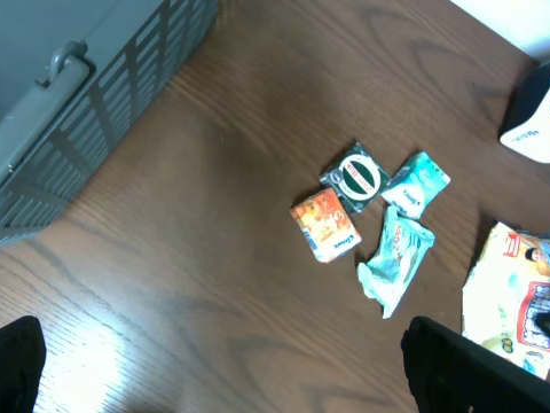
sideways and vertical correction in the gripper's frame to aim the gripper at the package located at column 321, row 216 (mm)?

Move the gripper 117 mm to the right and 127 mm down.

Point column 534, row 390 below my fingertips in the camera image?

Yes.

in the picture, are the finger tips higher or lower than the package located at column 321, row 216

In the picture, the finger tips appear lower than the package located at column 321, row 216.

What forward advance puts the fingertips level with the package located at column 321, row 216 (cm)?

Something like 31.2 cm.

